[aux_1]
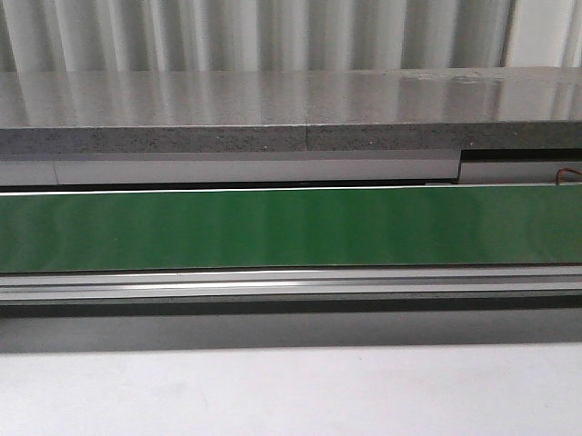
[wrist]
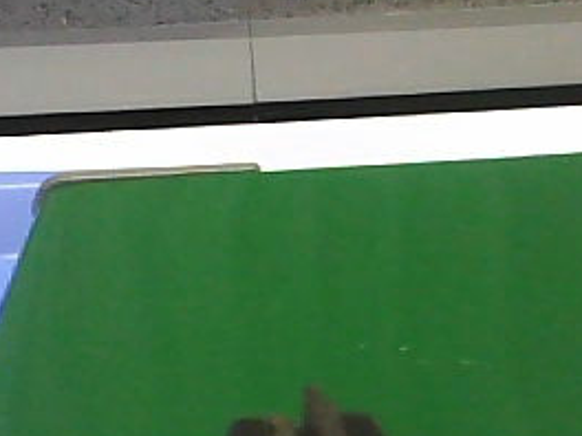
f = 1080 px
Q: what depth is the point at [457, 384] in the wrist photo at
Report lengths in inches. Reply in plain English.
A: 10.9 inches, roughly.
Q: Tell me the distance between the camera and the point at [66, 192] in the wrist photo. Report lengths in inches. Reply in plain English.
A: 14.7 inches or so.
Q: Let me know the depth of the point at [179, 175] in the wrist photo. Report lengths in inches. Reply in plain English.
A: I'd say 14.9 inches.
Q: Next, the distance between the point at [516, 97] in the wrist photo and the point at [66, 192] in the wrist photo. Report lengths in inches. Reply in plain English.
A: It's about 11.0 inches.
